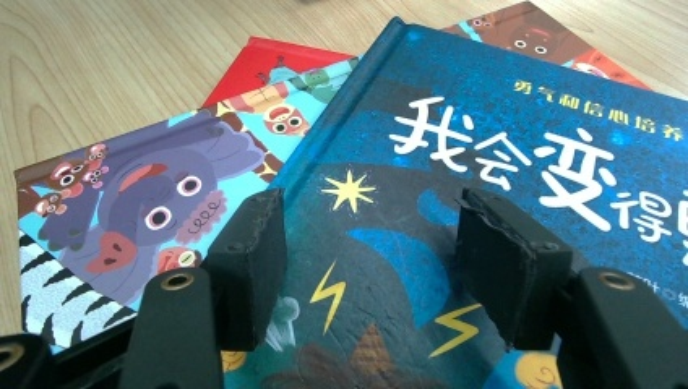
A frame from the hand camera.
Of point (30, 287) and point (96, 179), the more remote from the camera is point (96, 179).
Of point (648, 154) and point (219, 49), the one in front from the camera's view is point (648, 154).
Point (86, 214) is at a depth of 0.12 metres.
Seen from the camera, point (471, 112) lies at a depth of 0.14 metres.
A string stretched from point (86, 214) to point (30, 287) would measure 0.03 metres.
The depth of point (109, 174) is 0.13 metres.
